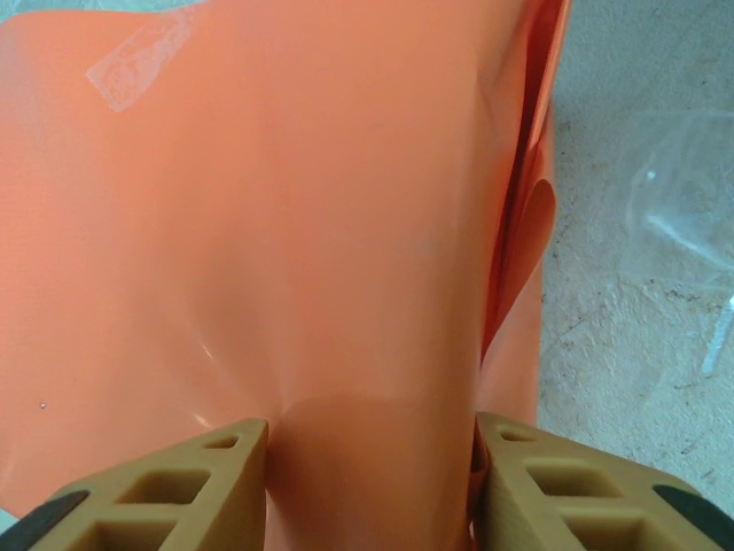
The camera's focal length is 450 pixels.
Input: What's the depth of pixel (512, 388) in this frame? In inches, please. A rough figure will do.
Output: It's about 5 in away.
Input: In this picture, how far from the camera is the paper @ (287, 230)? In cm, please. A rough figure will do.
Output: It's roughly 9 cm from the lens.
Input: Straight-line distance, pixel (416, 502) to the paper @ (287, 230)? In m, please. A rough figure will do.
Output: Around 0.05 m, point to point.
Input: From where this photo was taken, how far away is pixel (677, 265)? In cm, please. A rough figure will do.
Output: 12 cm, roughly.
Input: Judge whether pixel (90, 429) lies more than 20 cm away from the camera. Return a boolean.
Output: False
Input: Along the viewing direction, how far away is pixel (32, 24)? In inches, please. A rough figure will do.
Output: Around 5 in.
